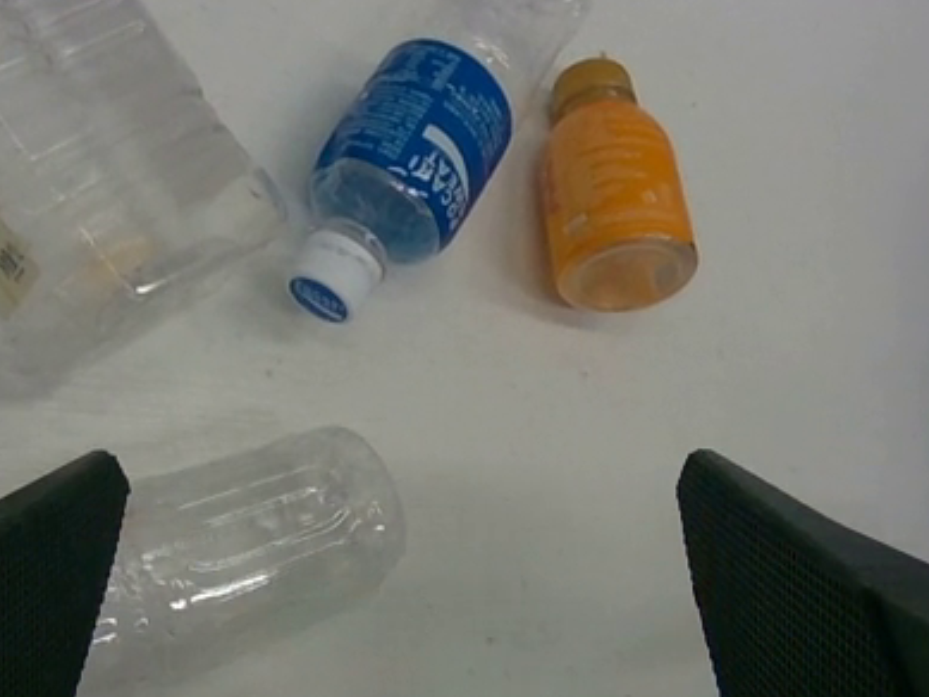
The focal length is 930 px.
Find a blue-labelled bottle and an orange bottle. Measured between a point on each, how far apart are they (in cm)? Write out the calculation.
Blue-labelled bottle: pixel (407, 165), depth ~ 34.1 cm
Orange bottle: pixel (612, 196), depth ~ 39.6 cm
Difference in the image plane ~ 8.5 cm
Depth difference = 39.6 - 34.1 = 5.5 cm
Total distance = sqrt(difference in the image plane**2 + depth difference**2) = sqrt(8.5**2 + 5.5**2) = 10.1 cm
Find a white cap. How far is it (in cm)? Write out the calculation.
Position in the image: (337, 273)
Edge pixels: (307, 307), (356, 242)
Span in pixels = sqrt((356 - 307)**2 + (307 - 242)**2) = 81 px
True span ~ 3.1 cm
Distance = focal length * true span / span in pixels = 930 * 3.1 / 81 = 35.6 cm
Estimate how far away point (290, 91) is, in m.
0.391
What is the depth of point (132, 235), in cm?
26.1
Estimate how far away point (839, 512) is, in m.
0.535
